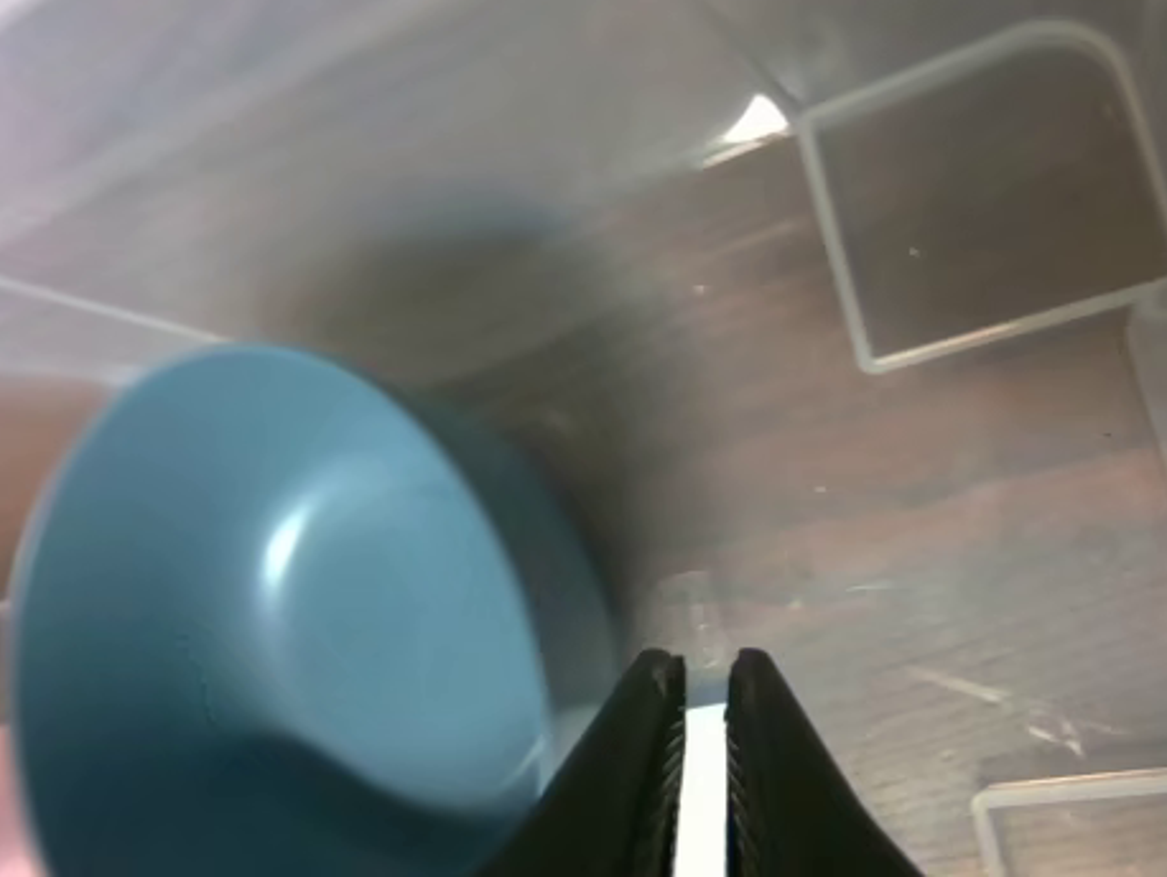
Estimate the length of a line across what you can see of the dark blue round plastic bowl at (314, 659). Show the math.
Actual size ≈ 14.8 cm
Edges: (16, 611), (605, 611)
Apparent size = 605 - 16 = 589 px
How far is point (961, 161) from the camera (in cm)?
20.0
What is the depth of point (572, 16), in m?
0.166
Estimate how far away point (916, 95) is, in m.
0.205
